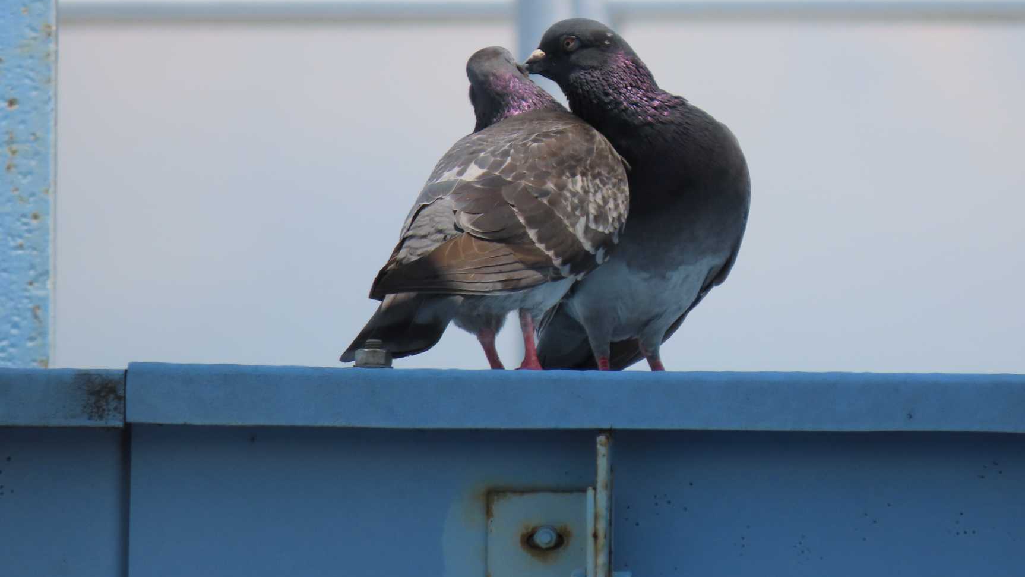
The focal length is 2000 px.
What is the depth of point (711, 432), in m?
0.828
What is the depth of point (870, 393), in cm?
81.5
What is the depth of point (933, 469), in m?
0.830
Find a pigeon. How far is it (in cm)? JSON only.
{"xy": [661, 203], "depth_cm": 122.1}
